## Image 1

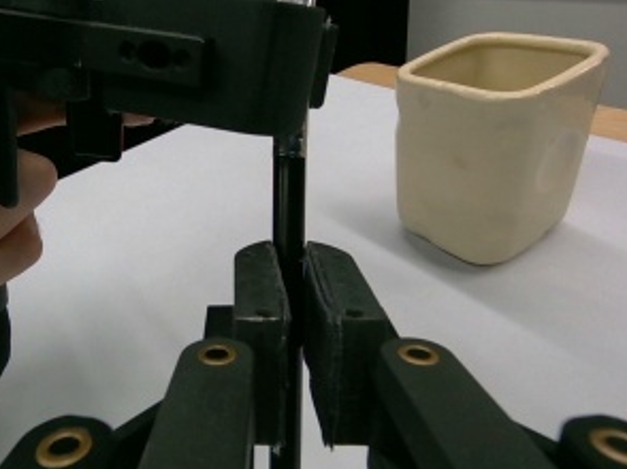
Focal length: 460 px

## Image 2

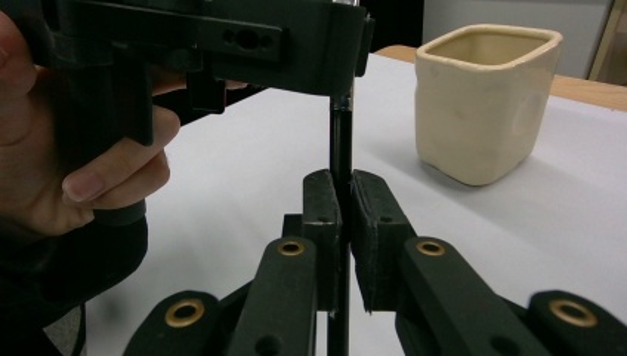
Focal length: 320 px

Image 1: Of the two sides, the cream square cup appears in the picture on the right.
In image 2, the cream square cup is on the right.
